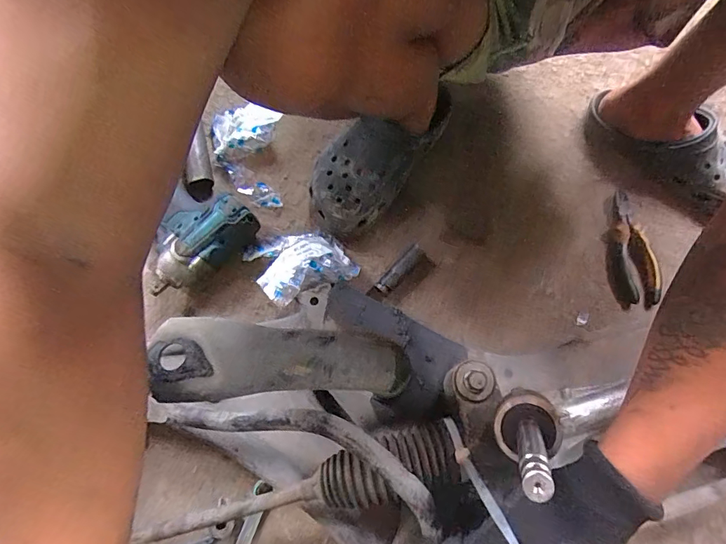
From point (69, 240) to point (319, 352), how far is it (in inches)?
6.27

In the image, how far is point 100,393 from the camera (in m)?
0.23

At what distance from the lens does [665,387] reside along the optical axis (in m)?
0.24

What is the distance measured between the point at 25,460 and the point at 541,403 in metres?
0.33

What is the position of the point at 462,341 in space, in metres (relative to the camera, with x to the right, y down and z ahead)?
(0.128, 0.089, 0.528)

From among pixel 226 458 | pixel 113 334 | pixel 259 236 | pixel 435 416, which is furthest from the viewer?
pixel 259 236

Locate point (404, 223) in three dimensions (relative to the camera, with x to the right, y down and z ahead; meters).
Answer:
(0.058, -0.065, 0.576)

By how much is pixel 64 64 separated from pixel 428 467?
36.9cm

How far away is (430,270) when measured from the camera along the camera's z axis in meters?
0.55

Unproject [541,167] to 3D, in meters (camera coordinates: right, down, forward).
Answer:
(0.260, -0.150, 0.592)

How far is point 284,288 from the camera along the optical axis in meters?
0.49

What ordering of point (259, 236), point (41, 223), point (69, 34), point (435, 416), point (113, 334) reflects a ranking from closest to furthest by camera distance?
point (69, 34) < point (41, 223) < point (113, 334) < point (435, 416) < point (259, 236)

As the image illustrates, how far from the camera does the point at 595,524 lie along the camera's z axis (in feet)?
0.84

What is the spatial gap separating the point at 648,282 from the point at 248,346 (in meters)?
0.51

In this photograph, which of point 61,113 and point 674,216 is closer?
point 61,113

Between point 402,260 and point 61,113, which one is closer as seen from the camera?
point 61,113

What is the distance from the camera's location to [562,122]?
60.7 cm

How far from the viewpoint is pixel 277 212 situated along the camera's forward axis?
1.915 feet

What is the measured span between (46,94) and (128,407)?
0.531 ft

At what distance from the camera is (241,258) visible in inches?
21.84

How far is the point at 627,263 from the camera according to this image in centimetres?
53.4

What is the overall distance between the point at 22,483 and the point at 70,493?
0.02 meters
